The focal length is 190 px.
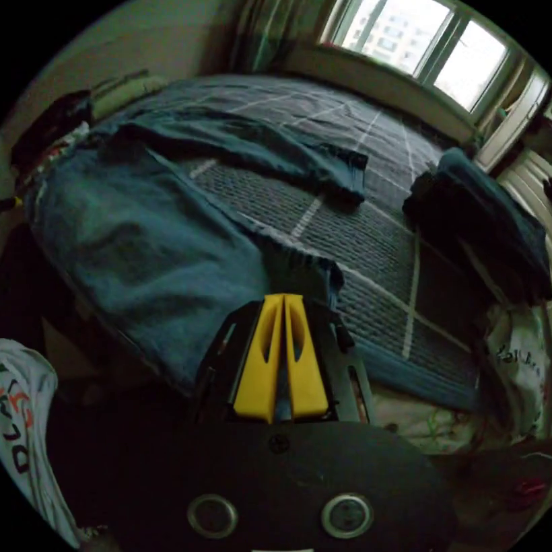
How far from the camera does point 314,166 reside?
340mm

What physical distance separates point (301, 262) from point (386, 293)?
147 millimetres

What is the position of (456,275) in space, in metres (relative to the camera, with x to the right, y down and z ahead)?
(0.391, -0.014, 0.299)

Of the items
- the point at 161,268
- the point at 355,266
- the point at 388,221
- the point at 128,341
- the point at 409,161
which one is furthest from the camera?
the point at 409,161

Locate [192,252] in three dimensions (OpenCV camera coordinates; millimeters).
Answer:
(-102, -30, 221)

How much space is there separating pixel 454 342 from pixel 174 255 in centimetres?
45.3

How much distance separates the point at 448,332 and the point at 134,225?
51.6 centimetres

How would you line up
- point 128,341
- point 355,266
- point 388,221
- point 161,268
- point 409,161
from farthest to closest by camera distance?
1. point 409,161
2. point 388,221
3. point 355,266
4. point 161,268
5. point 128,341

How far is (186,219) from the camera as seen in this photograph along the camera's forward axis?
245mm

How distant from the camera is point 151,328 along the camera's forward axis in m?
0.17

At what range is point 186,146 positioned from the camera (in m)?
0.33

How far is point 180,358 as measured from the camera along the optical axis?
0.16 metres

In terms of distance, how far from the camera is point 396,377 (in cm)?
18.9

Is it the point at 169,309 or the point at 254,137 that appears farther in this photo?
the point at 254,137

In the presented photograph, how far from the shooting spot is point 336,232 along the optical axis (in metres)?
0.29

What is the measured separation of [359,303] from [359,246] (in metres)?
0.10

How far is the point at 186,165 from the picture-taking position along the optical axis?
12.31 inches

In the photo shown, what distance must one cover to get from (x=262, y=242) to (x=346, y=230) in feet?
0.49

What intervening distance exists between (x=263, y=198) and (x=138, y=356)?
281mm

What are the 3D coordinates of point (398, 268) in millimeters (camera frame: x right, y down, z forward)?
(205, -18, 279)

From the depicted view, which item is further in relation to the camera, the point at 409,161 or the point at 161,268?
the point at 409,161

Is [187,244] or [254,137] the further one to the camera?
[254,137]

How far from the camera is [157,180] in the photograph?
27.6cm
